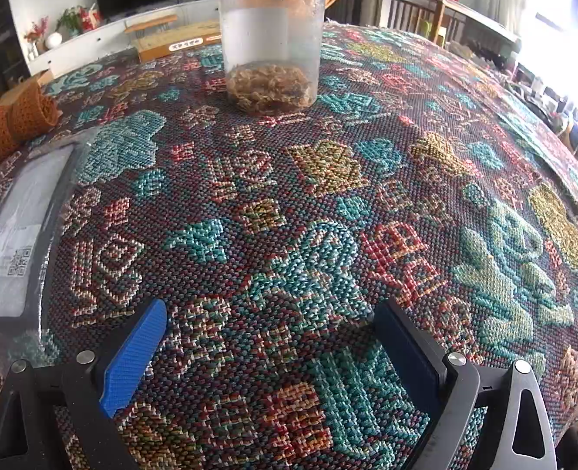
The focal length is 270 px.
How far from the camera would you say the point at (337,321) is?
It's about 0.115 meters away.

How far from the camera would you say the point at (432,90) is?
It's about 0.276 meters away.

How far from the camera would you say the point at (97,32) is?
It's about 1.489 meters away.

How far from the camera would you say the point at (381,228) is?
It's about 0.146 meters away.

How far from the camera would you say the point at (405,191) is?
It's about 0.163 meters away.

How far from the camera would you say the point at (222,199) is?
It's about 0.152 meters away.

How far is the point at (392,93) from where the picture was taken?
0.251 meters.

